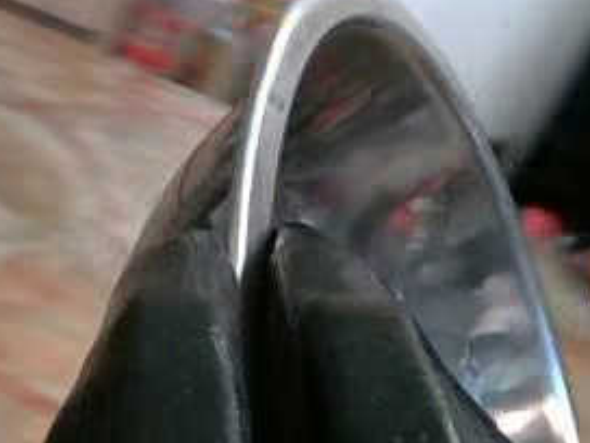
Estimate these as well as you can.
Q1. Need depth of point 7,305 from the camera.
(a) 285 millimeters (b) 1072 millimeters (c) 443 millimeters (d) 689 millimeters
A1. (c)

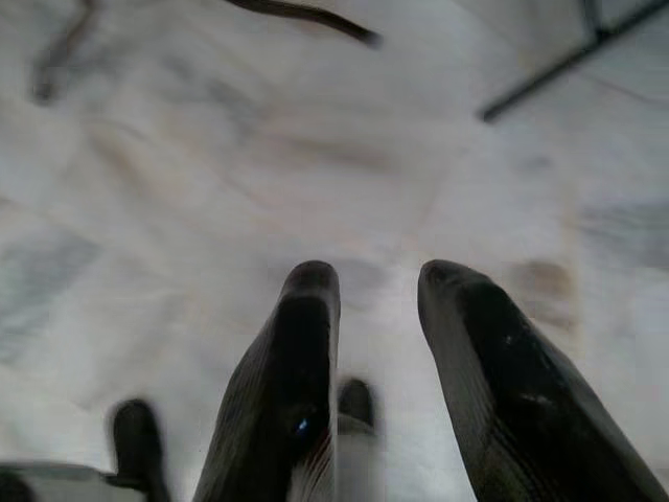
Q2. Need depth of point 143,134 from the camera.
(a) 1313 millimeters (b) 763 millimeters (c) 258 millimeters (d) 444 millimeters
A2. (b)

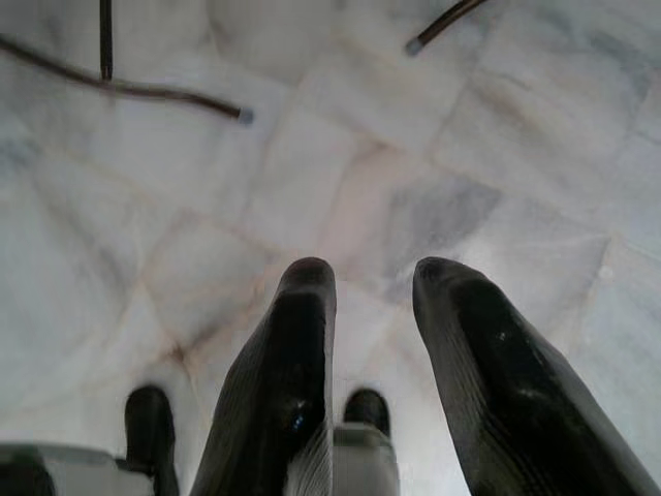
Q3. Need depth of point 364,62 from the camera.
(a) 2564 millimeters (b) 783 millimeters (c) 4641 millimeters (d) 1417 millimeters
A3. (b)

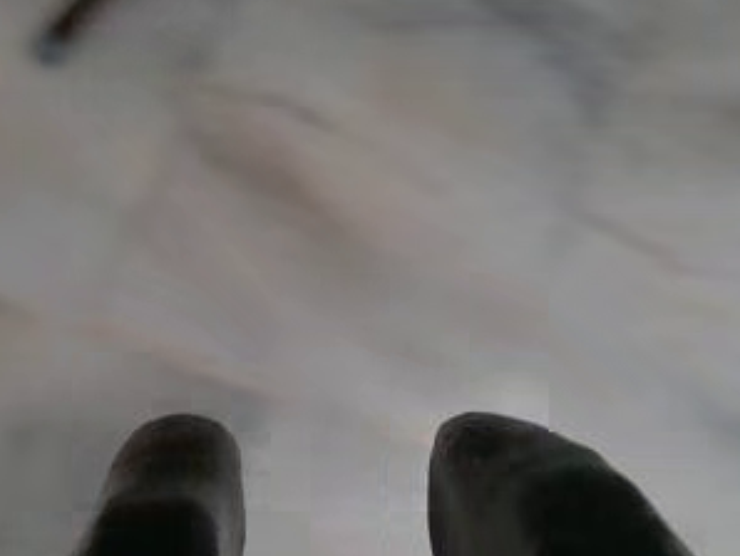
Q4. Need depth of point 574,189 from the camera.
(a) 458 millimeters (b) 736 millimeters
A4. (b)

